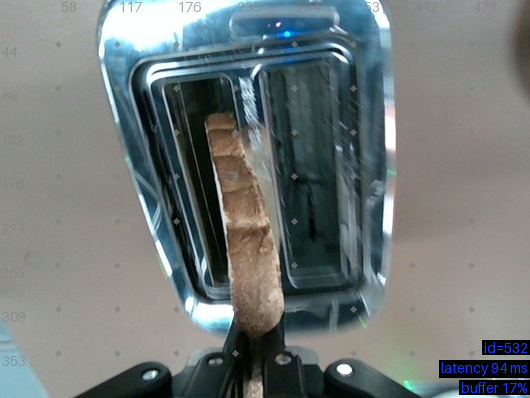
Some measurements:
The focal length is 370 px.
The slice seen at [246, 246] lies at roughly 14.6 cm from the camera.
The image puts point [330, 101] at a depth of 19.4 cm.
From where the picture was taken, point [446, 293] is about 47.7 cm away.
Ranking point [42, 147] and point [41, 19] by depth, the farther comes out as point [42, 147].
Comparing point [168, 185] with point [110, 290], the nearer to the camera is point [168, 185].
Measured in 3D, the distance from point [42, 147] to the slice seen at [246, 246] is 36.7 cm.
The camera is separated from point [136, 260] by 48.1 cm.
